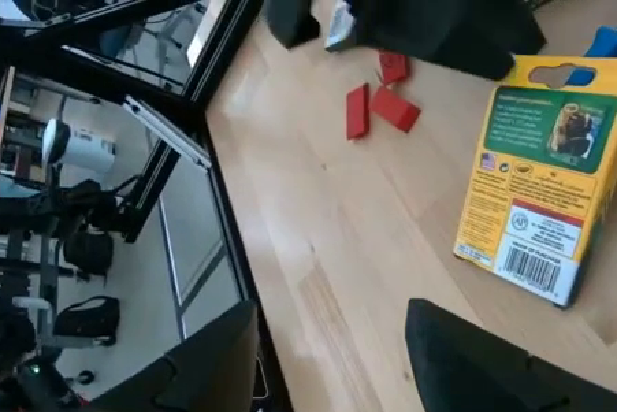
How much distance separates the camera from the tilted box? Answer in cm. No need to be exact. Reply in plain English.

Looking through the camera, the tilted box is about 22 cm away.

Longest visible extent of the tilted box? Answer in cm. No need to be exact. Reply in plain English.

Along its longest axis, the tilted box measures 11 cm.

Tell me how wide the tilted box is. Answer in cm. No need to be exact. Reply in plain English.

The real-world width of the tilted box is close to 7 cm.

